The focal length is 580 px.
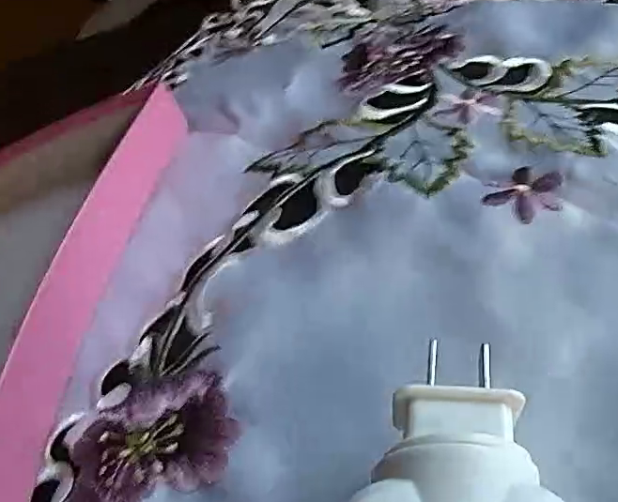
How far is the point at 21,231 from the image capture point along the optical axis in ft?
0.921

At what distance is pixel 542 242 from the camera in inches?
6.53

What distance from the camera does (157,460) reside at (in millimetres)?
152

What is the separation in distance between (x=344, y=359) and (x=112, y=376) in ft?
0.272

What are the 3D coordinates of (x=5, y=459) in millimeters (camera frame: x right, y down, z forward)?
(-95, 53, 149)

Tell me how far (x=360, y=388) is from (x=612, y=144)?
0.130 metres

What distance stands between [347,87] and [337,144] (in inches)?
1.93

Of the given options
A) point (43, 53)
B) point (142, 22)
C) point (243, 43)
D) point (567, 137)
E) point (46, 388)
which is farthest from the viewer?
point (43, 53)

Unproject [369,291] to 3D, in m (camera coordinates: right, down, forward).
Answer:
(0.018, 0.012, 0.170)

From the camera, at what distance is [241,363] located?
0.166 metres

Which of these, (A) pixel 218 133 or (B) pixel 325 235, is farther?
(A) pixel 218 133

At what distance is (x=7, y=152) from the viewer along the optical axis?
305mm

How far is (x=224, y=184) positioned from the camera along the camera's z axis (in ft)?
0.790

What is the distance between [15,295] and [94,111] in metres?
0.098

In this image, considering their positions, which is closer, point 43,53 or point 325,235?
point 325,235

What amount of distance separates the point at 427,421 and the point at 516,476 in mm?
21

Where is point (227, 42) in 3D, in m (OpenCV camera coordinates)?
(-0.056, -0.134, 0.350)

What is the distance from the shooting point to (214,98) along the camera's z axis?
295 millimetres

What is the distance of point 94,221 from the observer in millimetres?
209

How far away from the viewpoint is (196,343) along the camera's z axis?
0.581 ft

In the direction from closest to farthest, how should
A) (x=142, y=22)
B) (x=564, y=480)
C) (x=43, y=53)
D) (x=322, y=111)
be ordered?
(x=564, y=480) < (x=322, y=111) < (x=142, y=22) < (x=43, y=53)

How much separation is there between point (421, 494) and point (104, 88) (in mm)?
380

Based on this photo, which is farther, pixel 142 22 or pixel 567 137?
pixel 142 22
